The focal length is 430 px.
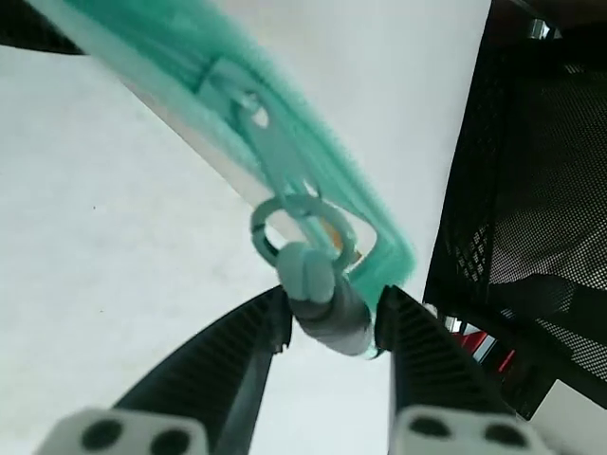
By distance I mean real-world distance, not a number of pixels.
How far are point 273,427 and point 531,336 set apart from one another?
1.205ft

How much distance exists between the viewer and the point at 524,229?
0.593 m

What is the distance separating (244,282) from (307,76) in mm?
178

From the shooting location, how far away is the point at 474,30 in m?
0.442

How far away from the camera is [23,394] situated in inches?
11.35

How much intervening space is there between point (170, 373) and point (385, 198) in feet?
1.205

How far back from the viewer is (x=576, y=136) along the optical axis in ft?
1.776

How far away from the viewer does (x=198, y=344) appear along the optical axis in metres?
0.103

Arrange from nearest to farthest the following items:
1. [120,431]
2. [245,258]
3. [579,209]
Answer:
[120,431]
[245,258]
[579,209]

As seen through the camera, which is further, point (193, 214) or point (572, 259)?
point (572, 259)

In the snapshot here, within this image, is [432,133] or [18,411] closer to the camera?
[18,411]

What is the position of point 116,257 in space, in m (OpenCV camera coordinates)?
(-0.137, 0.020, 0.297)

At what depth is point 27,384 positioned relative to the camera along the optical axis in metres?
0.288

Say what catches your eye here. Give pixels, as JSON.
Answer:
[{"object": "black mesh chair", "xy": [541, 171]}, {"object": "slider", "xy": [232, 80]}, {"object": "ring", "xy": [285, 228]}, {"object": "teal zipper tape", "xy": [332, 190]}]

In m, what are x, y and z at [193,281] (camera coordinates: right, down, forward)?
(-0.094, 0.042, 0.337)

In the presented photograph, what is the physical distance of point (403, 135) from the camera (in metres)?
0.425

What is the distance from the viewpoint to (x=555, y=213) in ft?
1.835
